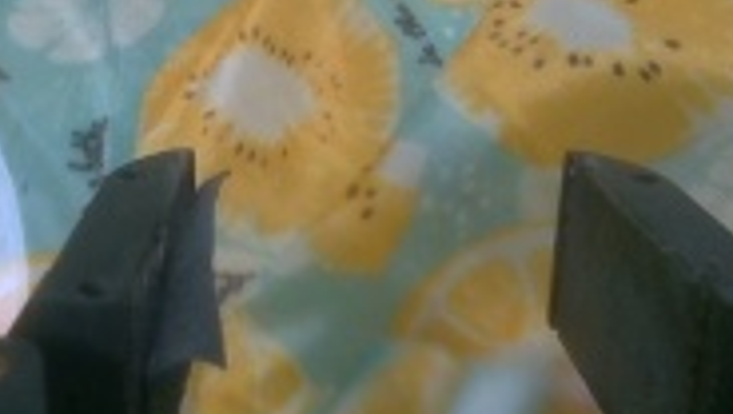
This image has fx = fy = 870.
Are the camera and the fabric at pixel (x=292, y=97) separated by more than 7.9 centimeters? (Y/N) Y
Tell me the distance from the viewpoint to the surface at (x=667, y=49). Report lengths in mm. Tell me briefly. The distance between the lens and the surface at (x=667, y=49) is 131 millimeters.
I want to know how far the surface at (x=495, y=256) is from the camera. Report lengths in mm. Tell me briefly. From the lens, the surface at (x=495, y=256) is about 117 millimeters away.
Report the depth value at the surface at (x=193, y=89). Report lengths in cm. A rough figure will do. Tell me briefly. The surface at (x=193, y=89) is at a depth of 14 centimeters.
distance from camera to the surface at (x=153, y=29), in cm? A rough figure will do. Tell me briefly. Seen from the camera, the surface at (x=153, y=29) lies at a depth of 16 centimeters.
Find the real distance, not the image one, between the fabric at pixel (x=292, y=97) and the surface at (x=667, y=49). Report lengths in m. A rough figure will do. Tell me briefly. The fabric at pixel (x=292, y=97) and the surface at (x=667, y=49) are 0.06 meters apart.
